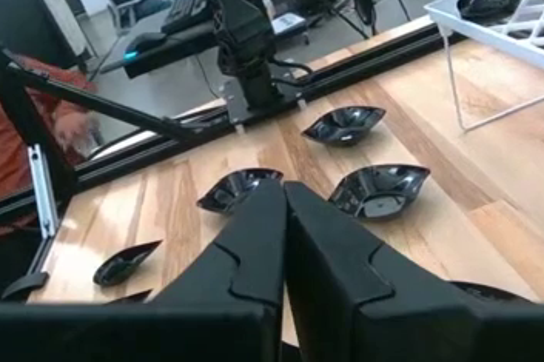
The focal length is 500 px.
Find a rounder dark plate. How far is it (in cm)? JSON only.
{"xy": [231, 188], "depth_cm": 63.9}
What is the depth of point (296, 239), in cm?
8.5
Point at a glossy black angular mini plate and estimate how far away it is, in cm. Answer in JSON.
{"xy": [376, 191], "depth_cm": 51.6}
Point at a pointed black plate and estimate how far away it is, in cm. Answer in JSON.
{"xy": [113, 273], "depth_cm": 59.9}
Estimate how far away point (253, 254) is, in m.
0.071
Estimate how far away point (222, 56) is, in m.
0.815
